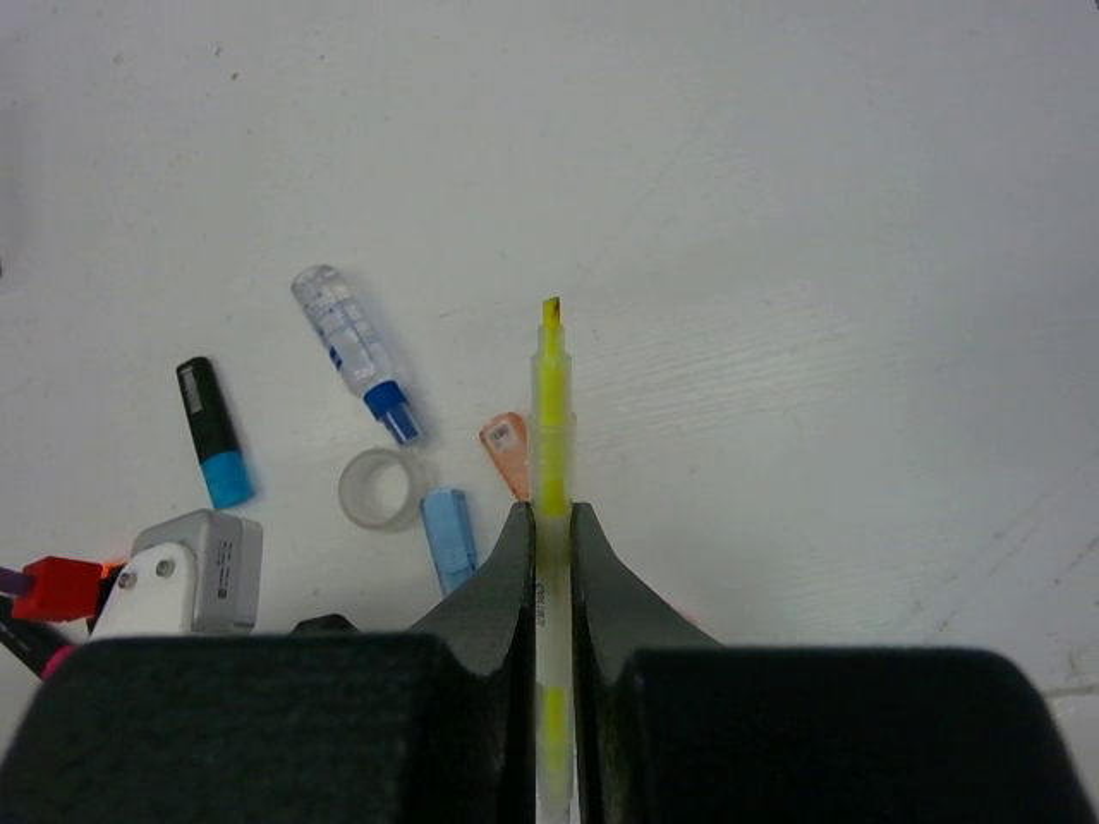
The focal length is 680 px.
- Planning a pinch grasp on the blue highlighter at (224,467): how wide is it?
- 0.027 meters
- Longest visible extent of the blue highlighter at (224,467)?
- 0.103 meters
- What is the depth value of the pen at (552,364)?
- 0.126 meters
